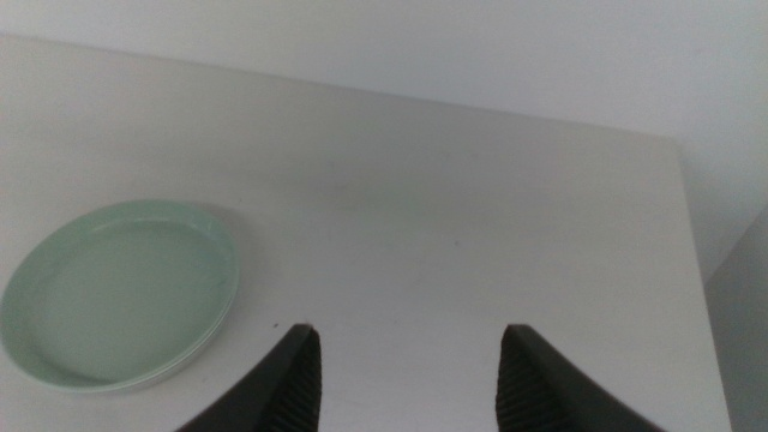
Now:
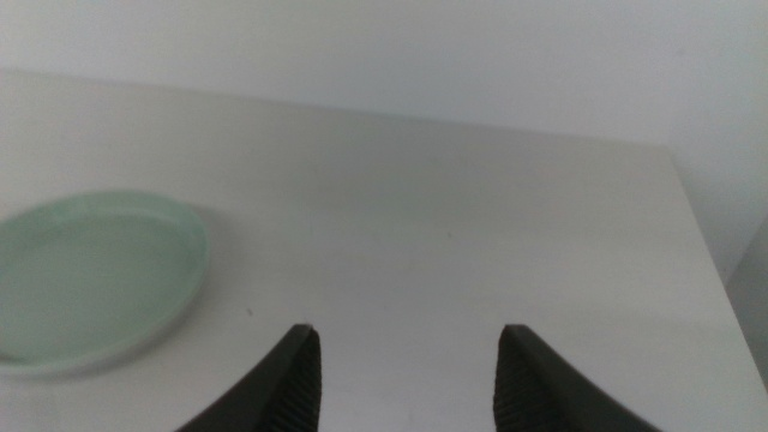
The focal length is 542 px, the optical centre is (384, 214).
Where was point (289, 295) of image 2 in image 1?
[310, 306]
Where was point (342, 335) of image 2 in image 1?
[358, 348]
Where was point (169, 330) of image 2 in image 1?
[204, 341]
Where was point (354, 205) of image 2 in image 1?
[370, 210]
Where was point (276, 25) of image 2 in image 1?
[294, 17]
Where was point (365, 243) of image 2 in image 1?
[379, 251]
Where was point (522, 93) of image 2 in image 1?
[538, 88]
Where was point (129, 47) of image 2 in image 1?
[148, 31]
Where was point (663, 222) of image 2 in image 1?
[663, 231]
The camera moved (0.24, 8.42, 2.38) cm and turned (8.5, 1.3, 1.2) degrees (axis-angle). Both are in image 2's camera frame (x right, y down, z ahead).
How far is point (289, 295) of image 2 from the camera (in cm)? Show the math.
In image 1: (310, 306)
Lens distortion: small
Corrected for the turn = (310, 306) rotated by (-8.5, -1.3, -1.2) degrees = (297, 394)
Disparity in y = 394 - 295 = 99 px
Pixels from centre = 394 - 214 = 180 px
Depth = (focal length × move down - pixels from centre × move ahead) / disparity = (542 × 8.42 - 180 × 2.38) / 99 = (4563.64 - 428.4) / 99 = 4135.24 / 99 = 41.8 cm
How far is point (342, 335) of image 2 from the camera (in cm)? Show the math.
In image 1: (358, 348)
Lens distortion: small
Corrected for the turn = (358, 348) rotated by (-8.5, -1.3, -1.2) degrees = (348, 438)
Disparity in y = 438 - 335 = 103 px
Pixels from centre = 438 - 214 = 224 px
Depth = (focal length × move down - pixels from centre × move ahead) / disparity = (542 × 8.42 - 224 × 2.38) / 103 = (4563.64 - 533.12) / 103 = 4030.52 / 103 = 39.1 cm
